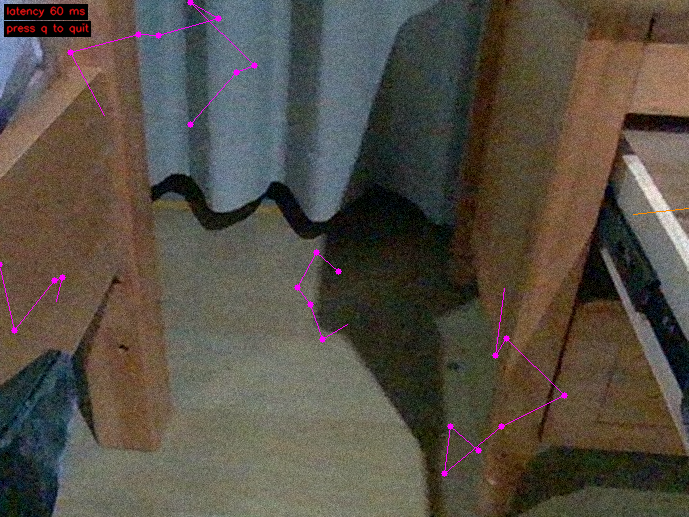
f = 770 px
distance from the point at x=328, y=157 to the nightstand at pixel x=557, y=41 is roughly 51.5 cm
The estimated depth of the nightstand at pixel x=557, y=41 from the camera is 49.3 cm.
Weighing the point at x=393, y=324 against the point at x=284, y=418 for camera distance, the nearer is the point at x=284, y=418.
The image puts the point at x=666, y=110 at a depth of 46.1 cm.
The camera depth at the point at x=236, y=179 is 100.7 cm.
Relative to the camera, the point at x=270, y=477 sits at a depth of 70.5 cm.
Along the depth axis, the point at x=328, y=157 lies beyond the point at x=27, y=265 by 57.1 cm.
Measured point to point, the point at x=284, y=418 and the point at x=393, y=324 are 19.7 cm apart.
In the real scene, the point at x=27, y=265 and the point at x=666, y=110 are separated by 38.1 cm, point to point.
